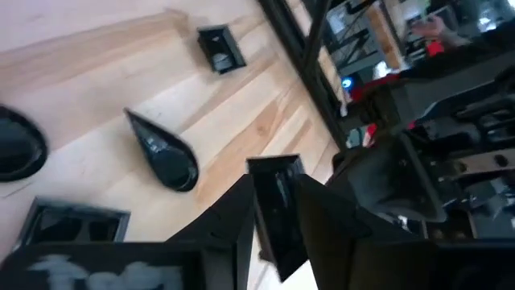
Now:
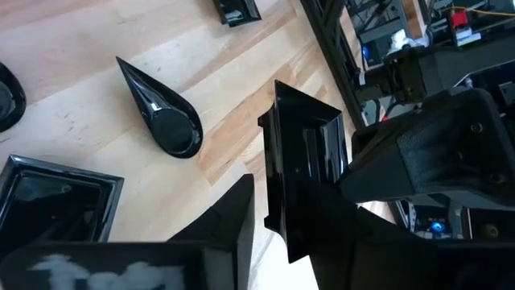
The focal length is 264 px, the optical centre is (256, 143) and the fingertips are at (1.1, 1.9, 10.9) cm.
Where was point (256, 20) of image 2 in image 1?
[242, 66]
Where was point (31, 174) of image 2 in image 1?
[52, 212]
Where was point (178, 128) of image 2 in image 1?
[176, 165]
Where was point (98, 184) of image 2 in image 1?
[107, 220]
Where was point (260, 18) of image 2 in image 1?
[246, 65]
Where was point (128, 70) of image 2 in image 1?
[132, 118]
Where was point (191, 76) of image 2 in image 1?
[187, 119]
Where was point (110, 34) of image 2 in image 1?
[118, 88]
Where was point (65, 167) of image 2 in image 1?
[79, 205]
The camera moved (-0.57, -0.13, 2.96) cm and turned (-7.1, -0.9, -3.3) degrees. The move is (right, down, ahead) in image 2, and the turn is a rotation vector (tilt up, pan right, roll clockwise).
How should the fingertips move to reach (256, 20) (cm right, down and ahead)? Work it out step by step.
In image 1: (242, 66)
Lens distortion: small
With the camera's turn undone = (242, 66) rotated by (7.1, 0.9, 3.3) degrees = (251, 28)
Disparity in y = 28 - 20 = 8 px, too small to triangulate
Depth by eye ≈ 31.3 cm
Right of the camera = (x - centre x) * depth / focal length = (256 - 256) * 31.3 / 264 = 0.0 cm
Down from the camera = (y - centre y) * depth / focal length = (20 - 143) * 31.3 / 264 = -14.6 cm
Offset = (right, down, depth) - fingertips = (0.0, -14.6, 31.3) - (1.1, 1.9, 10.9) = (-1.1, -16.5, 20.4) cm
Between the fingers? no
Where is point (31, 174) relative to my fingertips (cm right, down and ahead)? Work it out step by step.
In image 1: (52, 212)
Lens distortion: small
With the camera's turn undone = (52, 212) rotated by (7.1, 0.9, 3.3) degrees = (60, 166)
Disparity in x = 60 - 31 = 29 px
Pixels from centre = 60 - 256 = -196 px
Depth = (focal length * move right - pixels from centre * move ahead) / disparity = (264 * (-0.57) - (-196) * 2.96) / 29 = (-150.48 - (-580.16)) / 29 = 429.68 / 29 = 14.8 cm
Right of the camera ≈ -12.8 cm
Down from the camera ≈ 1.8 cm
Offset = (right, down, depth) - fingertips = (-12.8, 1.8, 14.8) - (1.1, 1.9, 10.9) = (-13.9, -0.1, 3.9) cm
Between the fingers? no
